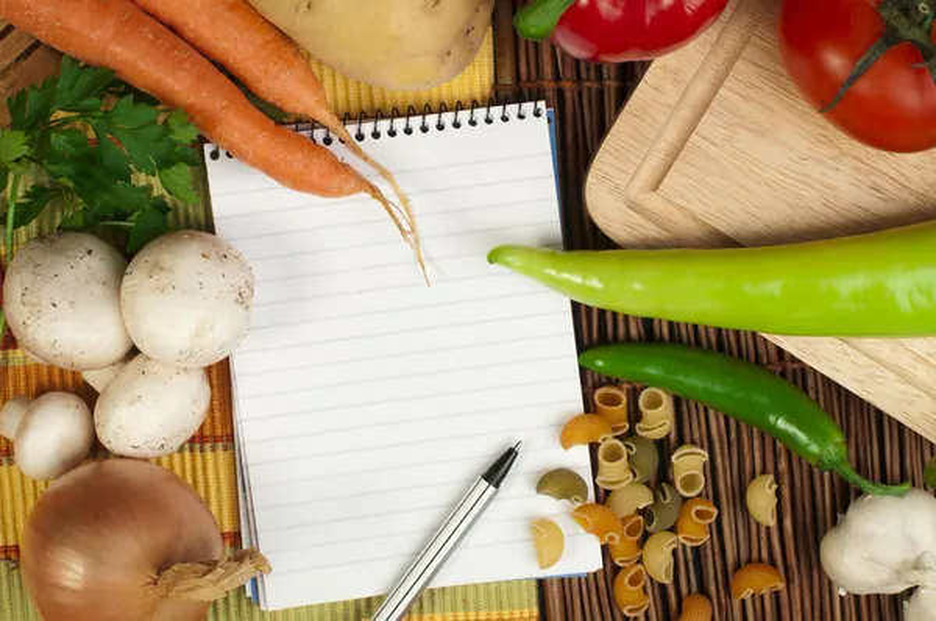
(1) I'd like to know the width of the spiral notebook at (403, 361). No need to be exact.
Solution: 10 cm
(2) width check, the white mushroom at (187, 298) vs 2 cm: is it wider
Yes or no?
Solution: yes
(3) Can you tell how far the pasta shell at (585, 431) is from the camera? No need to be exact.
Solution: 46 cm
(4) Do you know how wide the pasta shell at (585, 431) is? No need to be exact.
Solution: 1 cm
